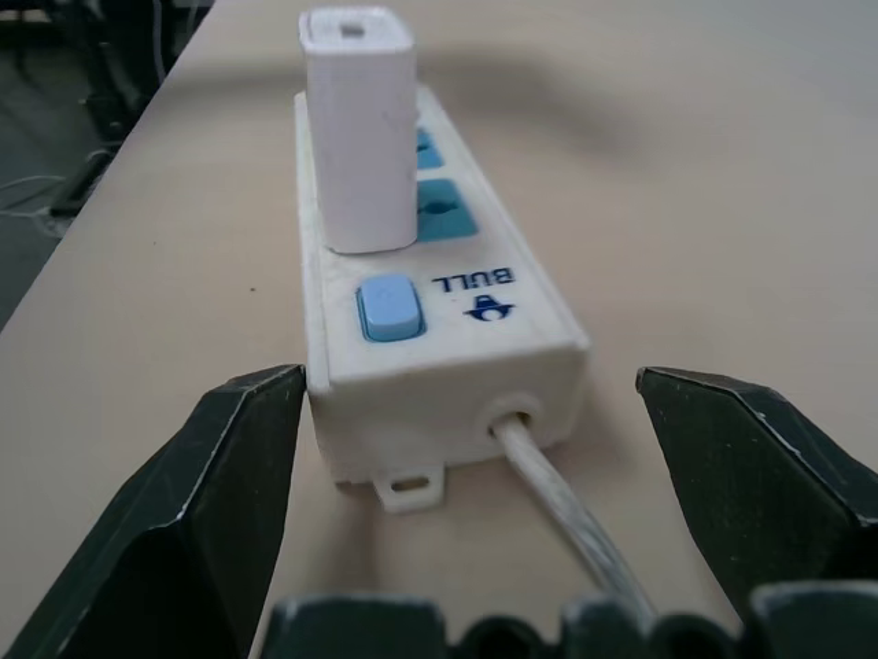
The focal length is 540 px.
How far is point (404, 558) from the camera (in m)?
0.119
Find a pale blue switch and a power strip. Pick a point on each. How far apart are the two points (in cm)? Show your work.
Pale blue switch: pixel (388, 302), depth ≈ 11.7 cm
Power strip: pixel (473, 342), depth ≈ 11.3 cm
Difference in the image plane ≈ 2.0 cm
Depth difference = 11.7 − 11.3 = 0.4 cm
Straight-line distance = √(difference in the image plane² + depth difference²) = √(2.0² + 0.4²) = 2.0 cm
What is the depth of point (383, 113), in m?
0.118
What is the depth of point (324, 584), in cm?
11.5
